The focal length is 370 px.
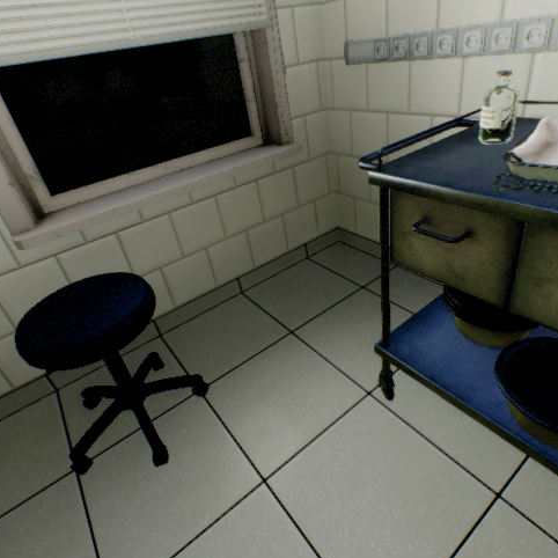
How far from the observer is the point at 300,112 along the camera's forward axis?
1.96 m

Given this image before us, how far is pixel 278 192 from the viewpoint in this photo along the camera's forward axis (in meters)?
2.08

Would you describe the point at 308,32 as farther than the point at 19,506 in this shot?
Yes

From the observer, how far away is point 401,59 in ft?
4.99

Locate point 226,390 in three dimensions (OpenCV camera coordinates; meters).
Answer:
(-0.22, 0.47, 1.60)

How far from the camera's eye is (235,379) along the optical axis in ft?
5.39

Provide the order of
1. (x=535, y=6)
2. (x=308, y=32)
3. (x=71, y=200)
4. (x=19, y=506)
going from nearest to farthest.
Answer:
(x=535, y=6)
(x=19, y=506)
(x=71, y=200)
(x=308, y=32)

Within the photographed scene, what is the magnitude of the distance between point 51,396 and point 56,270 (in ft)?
1.96

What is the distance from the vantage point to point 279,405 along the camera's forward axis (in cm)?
149

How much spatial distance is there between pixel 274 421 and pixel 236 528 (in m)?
0.36

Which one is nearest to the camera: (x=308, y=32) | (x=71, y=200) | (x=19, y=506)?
(x=19, y=506)

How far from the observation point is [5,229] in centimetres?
142

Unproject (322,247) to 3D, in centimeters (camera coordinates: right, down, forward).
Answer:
(29, -22, 243)

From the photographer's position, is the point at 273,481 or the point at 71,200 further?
the point at 71,200

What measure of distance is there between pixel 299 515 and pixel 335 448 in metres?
0.24

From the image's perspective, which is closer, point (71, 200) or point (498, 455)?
point (498, 455)

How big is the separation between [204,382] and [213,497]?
45 cm

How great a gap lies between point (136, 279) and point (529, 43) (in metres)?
1.54

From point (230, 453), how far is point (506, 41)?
5.60 ft

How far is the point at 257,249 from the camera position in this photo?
2.15 metres

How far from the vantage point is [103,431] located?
141 centimetres

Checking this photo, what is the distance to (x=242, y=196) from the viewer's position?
1.95 m

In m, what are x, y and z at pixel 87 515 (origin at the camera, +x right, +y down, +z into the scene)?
(-0.62, 0.76, 1.27)
